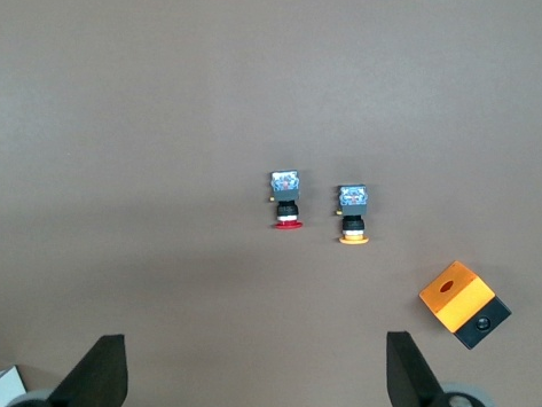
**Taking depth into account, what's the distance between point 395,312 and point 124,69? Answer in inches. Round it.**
20 inches

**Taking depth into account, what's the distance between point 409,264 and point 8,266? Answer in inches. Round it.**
22 inches

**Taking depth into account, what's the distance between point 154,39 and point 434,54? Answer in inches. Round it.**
15 inches

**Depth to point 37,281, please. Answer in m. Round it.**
0.64 meters

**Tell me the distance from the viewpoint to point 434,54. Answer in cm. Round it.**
56 centimeters

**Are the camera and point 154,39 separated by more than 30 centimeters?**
Yes

